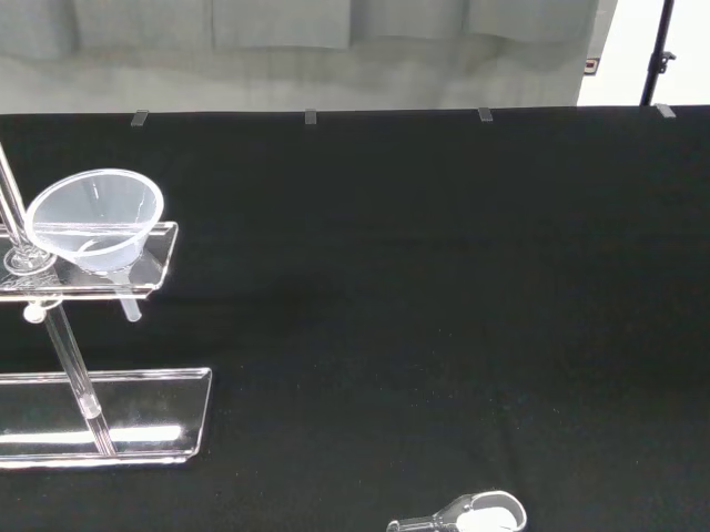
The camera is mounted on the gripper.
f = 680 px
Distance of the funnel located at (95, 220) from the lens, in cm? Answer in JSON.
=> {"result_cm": 50.4}
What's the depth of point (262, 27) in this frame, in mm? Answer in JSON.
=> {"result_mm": 1245}
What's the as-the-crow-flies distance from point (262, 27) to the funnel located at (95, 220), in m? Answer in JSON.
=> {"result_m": 0.844}
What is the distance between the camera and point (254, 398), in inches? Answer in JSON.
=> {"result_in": 24.6}
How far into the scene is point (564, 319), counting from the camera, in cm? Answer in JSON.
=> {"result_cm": 71.0}
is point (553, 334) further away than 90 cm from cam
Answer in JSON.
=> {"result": false}
